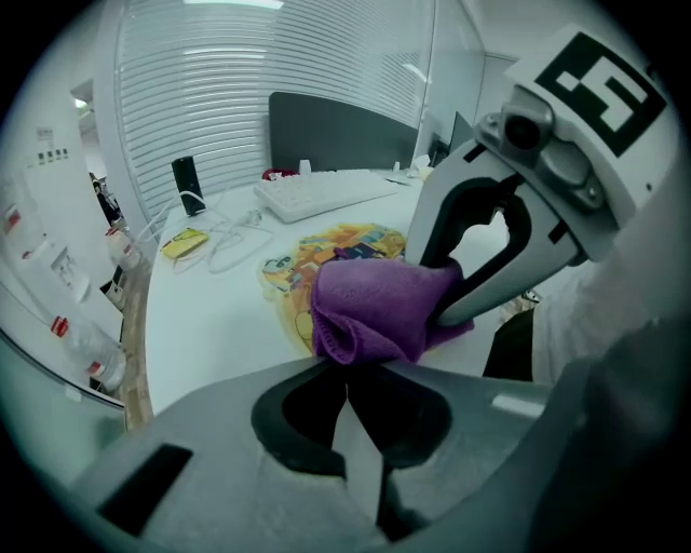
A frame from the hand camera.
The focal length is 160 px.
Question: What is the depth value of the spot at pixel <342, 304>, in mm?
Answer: Estimated at 87 mm.

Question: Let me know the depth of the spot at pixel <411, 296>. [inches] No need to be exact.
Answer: The depth is 3 in.

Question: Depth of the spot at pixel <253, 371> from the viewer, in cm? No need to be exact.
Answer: Roughly 10 cm.

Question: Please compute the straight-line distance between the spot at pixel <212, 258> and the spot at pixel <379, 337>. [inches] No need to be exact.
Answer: Estimated: 9 in.

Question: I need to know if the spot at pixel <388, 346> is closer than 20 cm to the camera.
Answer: Yes

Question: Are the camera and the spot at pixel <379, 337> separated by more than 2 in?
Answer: Yes

